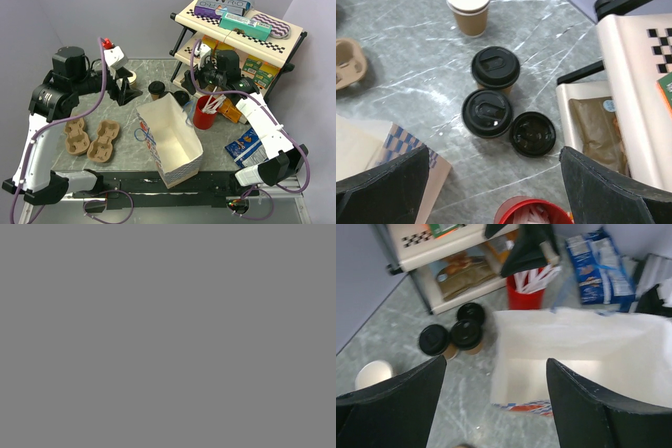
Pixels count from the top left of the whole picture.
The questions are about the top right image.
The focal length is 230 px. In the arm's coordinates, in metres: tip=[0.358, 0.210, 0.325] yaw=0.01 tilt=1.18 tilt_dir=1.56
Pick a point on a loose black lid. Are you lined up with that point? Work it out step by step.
Loose black lid: pixel (532, 133)
Where the gripper would land if lowered straight down: (494, 180)
Offset right in the picture ~ 0.074 m
Offset up in the picture ~ 0.088 m
Picture right, in the arm's axes = (cos(yaw), sin(yaw)) = (cos(0.01), sin(0.01)) = (1.000, 0.010)
Picture up, in the arm's axes = (-sin(yaw), cos(yaw)) = (-0.010, 1.000)
Move = offset right * picture right + offset up * picture up = 0.074 * (1.000, 0.010) + 0.088 * (-0.010, 1.000) = (0.073, 0.089) m
Goal = tip + move = (0.358, 0.210) + (0.073, 0.089) = (0.431, 0.299) m
Distance to move = sqrt(0.073**2 + 0.089**2) = 0.115 m
Lined up (within 0.02 m)? 0.115 >= 0.02, so no
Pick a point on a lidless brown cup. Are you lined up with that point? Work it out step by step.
Lidless brown cup: pixel (468, 5)
Where the gripper would land if lowered straight down: (494, 180)
Offset right in the picture ~ -0.054 m
Offset up in the picture ~ 0.321 m
Picture right, in the arm's axes = (cos(yaw), sin(yaw)) = (cos(0.01), sin(0.01)) = (1.000, 0.010)
Picture up, in the arm's axes = (-sin(yaw), cos(yaw)) = (-0.010, 1.000)
Move = offset right * picture right + offset up * picture up = -0.054 * (1.000, 0.010) + 0.321 * (-0.010, 1.000) = (-0.057, 0.320) m
Goal = tip + move = (0.358, 0.210) + (-0.057, 0.320) = (0.301, 0.530) m
Distance to move = sqrt((-0.057)**2 + 0.320**2) = 0.325 m
Lined up (within 0.02 m)? 0.325 >= 0.02, so no
